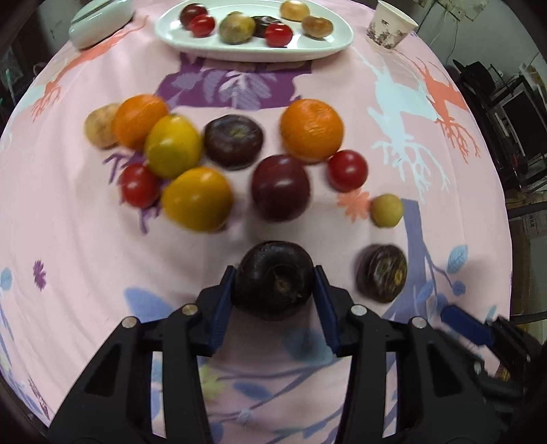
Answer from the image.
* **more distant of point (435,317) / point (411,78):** point (411,78)
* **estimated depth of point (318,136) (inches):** 5
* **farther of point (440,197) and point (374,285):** point (440,197)
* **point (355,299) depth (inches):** 5
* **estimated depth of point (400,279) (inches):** 5
